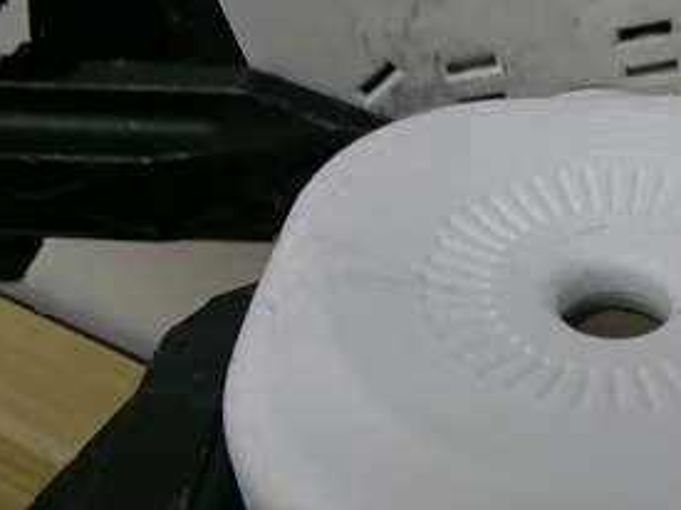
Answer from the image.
Q: How far off is the mosquito repellent heater at (637,392) from whoever took this picture, in cm? Return JSON.
A: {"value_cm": 6.2}
Q: Quick check: how far is the mosquito repellent heater at (637,392) from pixel (189,347), in cm? Return JSON.
A: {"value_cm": 3.7}
Q: How much is the distance from pixel (308,233) to pixel (498,162), in cm? Return JSON.
A: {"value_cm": 1.8}
Q: Is the separation between pixel (209,315) and the camera under 6.2 cm? Return JSON.
A: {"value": false}
Q: Quick one: pixel (281,120) or pixel (308,233), which is farther out from the camera? Return JSON.
A: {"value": "pixel (281,120)"}
Q: Work out how far pixel (189,347) is from the camera's viewpoint. Measure in cm. Return JSON.
A: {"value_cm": 8.2}
Q: How far is pixel (446,229) located from pixel (209,315), in cm? Return JSON.
A: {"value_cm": 2.2}
